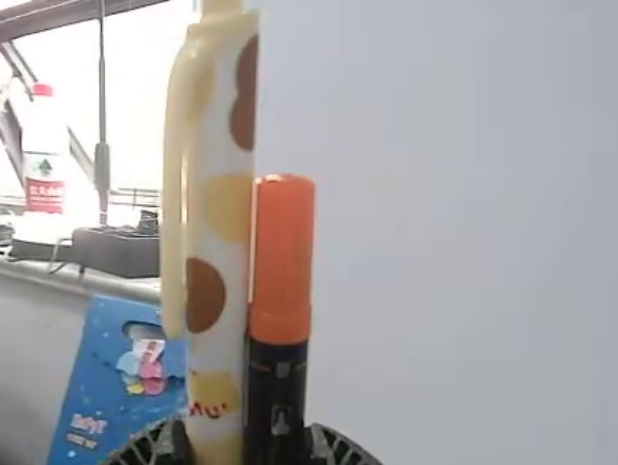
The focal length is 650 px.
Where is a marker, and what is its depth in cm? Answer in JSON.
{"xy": [276, 399], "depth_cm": 11.8}
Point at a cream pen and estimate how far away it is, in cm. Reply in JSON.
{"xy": [213, 313], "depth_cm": 11.4}
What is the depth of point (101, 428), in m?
0.709
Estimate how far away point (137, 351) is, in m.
0.711
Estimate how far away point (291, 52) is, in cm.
64.1
